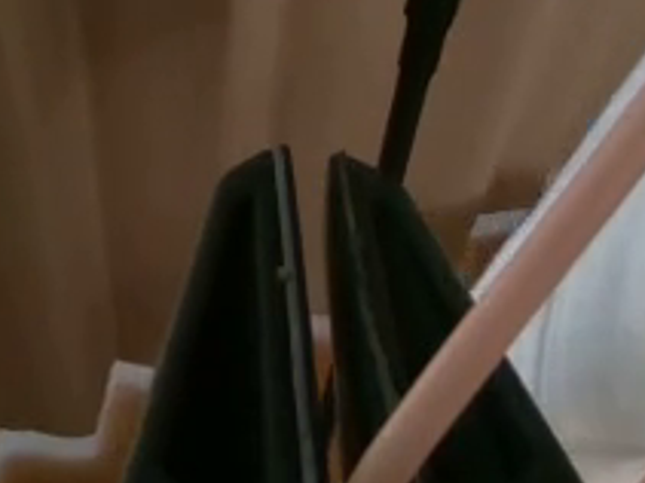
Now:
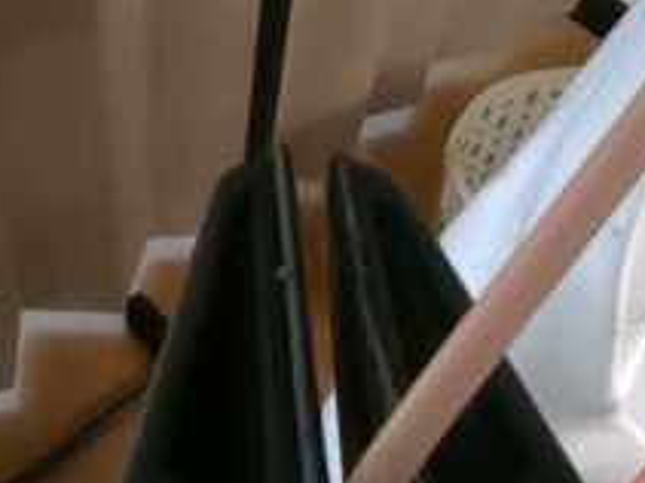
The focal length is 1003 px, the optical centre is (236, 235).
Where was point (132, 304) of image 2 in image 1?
hidden
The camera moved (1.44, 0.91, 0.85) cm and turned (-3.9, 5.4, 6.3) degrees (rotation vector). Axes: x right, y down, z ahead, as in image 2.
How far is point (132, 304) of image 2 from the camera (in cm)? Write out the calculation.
In image 1: hidden, so can't triangulate
Depth ~ 134.7 cm
